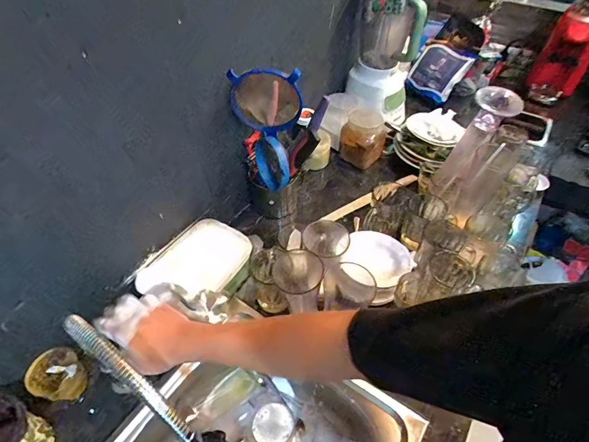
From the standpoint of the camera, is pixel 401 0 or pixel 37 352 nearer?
pixel 37 352

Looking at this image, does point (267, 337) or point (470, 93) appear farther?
point (470, 93)

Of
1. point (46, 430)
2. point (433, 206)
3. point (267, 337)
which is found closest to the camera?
point (267, 337)

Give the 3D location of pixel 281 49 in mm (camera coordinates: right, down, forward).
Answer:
(-37, -494, 1035)

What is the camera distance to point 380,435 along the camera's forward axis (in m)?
0.572

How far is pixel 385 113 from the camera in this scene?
104.7cm

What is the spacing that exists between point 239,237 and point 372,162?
0.469 metres

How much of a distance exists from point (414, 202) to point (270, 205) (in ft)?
1.076

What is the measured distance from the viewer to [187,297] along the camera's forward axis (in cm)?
59.7

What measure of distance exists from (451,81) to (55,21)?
3.537ft

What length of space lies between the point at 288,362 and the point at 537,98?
121.9cm

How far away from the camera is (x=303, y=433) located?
0.661 meters

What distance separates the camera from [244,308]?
0.708m

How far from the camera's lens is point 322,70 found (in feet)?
3.360

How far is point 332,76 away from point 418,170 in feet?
1.181

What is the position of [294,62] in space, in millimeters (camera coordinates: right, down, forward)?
(1, -466, 1060)

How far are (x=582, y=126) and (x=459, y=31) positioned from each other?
499 millimetres

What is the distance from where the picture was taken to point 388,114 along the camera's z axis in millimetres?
1050

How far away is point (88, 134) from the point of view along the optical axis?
642 mm

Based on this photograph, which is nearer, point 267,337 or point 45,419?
point 267,337

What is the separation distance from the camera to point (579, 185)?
3.083ft

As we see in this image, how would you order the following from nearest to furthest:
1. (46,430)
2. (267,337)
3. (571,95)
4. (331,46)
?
(267,337)
(46,430)
(331,46)
(571,95)

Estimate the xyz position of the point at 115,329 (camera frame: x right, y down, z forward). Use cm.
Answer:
(-24.2, 14.7, 48.8)
